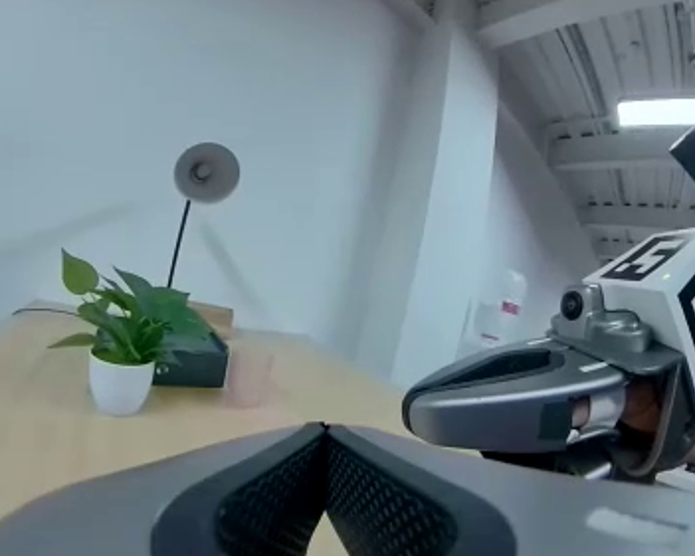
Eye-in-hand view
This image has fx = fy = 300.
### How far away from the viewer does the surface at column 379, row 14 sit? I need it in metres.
1.296 m

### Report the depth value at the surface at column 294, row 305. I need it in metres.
1.196 m

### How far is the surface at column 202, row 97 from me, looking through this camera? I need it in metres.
0.871 m

